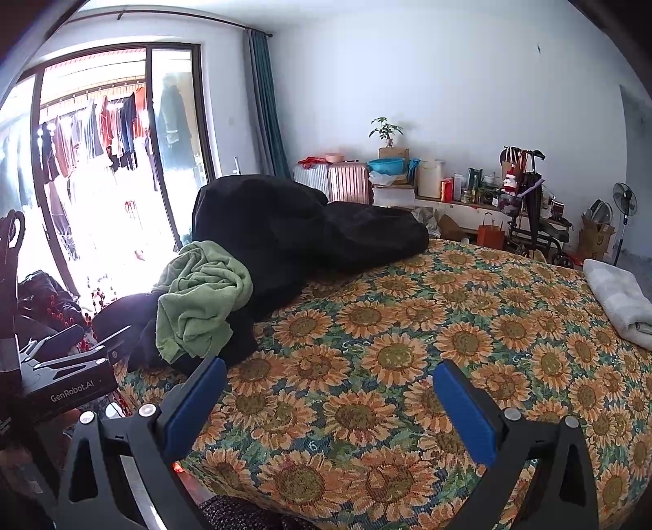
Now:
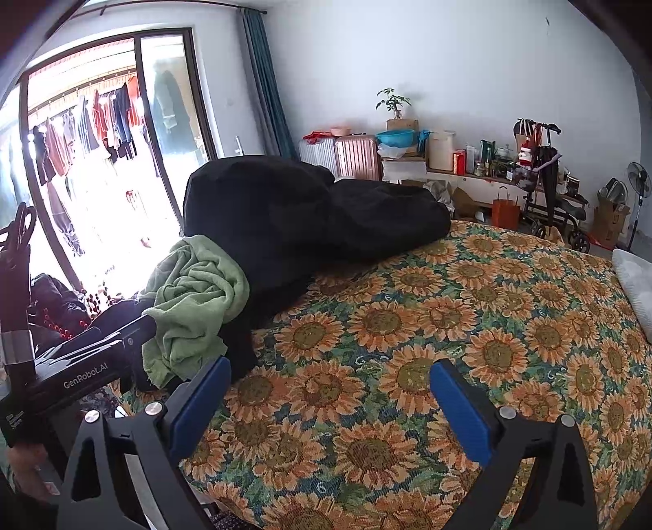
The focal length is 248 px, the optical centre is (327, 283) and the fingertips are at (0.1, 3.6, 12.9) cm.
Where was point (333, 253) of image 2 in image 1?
[325, 262]
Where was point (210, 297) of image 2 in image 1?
[223, 286]
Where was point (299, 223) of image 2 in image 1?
[297, 234]
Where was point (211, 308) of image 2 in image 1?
[225, 293]
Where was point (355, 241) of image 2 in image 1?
[344, 252]
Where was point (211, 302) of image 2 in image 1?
[225, 289]
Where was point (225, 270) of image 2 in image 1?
[235, 267]
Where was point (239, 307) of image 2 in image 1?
[246, 297]
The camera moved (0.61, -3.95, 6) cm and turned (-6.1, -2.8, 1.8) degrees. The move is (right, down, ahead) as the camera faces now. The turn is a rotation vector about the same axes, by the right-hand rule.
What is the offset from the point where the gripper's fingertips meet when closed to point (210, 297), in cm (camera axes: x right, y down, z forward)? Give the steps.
Match in image 1: (223, 286)
Lens distortion: small
Without the rotation = (223, 286) rotated by (6.1, 2.8, -1.8) degrees = (236, 263)
Shift in y = 263 - 297 = -34 px
Pixels from centre = 263 - 283 = -20 px
Depth = (focal length * move down - pixels from centre * move ahead) / shift = (248 * (-3.95) - (-20) * 6) / (-34) = (-979.6 - (-120)) / (-34) = -859.6 / (-34) = 25.3 cm
Right of the camera ≈ -13.0 cm
Down from the camera ≈ 1.5 cm
From the fingertips = (right, down, depth) - fingertips = (-13.0, 1.5, 25.3) - (0.1, 3.6, 12.9) = (-13.1, -2.1, 12.4) cm
Between the fingers? no
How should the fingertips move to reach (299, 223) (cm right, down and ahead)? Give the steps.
Match in image 1: (297, 234)
Lens distortion: small
Without the rotation = (297, 234) rotated by (6.1, 2.8, -1.8) degrees = (307, 207)
Shift in y = 207 - 223 = -16 px
Pixels from centre = 207 - 283 = -76 px
Depth = (focal length * move down - pixels from centre * move ahead) / shift = (248 * (-3.95) - (-76) * 6) / (-16) = (-979.6 - (-456)) / (-16) = -523.6 / (-16) = 32.7 cm
Right of the camera ≈ -3.8 cm
Down from the camera ≈ -8.2 cm
From the fingertips = (right, down, depth) - fingertips = (-3.8, -8.2, 32.7) - (0.1, 3.6, 12.9) = (-3.9, -11.8, 19.8) cm
Between the fingers? no
